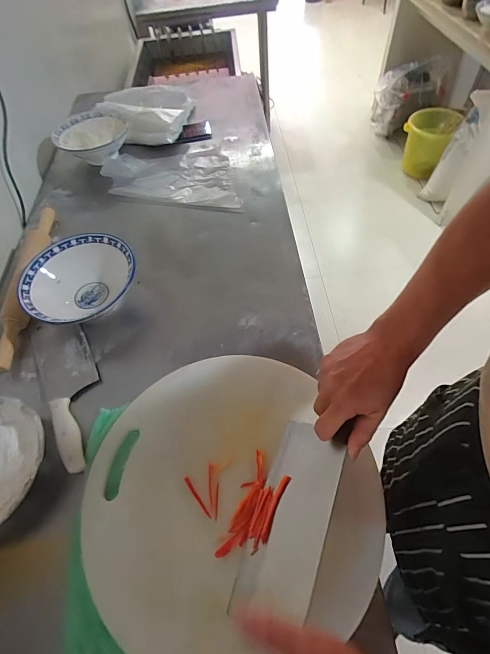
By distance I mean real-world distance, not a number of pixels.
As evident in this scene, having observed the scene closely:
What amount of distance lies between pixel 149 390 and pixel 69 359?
0.159 metres

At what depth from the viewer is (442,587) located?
0.408 meters

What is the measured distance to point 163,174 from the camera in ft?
2.715

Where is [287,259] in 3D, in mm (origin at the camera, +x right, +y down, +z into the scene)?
(86, -134, 663)

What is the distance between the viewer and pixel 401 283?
1940 millimetres

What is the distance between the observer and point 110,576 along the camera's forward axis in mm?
375

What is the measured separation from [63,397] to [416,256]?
196.0 cm

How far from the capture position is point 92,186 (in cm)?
81.0

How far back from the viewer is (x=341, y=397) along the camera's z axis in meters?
0.351

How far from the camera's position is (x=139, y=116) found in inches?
33.99

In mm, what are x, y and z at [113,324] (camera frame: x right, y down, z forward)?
(-238, -6, 612)

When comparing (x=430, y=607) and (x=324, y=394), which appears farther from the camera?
(x=430, y=607)

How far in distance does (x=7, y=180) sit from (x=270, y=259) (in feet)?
1.973

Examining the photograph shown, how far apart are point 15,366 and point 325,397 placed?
520mm

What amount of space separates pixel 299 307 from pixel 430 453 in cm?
29.9

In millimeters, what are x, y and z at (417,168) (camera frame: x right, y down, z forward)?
(1095, -1005, 2104)

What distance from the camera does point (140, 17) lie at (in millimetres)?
1776

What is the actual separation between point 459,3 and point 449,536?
7.365 feet

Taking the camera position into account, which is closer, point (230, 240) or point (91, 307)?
point (91, 307)

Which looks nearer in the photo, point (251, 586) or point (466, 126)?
point (251, 586)

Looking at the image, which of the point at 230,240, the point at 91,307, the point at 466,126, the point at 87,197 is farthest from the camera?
the point at 466,126

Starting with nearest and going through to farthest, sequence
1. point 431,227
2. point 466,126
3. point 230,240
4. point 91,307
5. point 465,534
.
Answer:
point 465,534, point 91,307, point 230,240, point 466,126, point 431,227

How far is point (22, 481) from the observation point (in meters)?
0.447
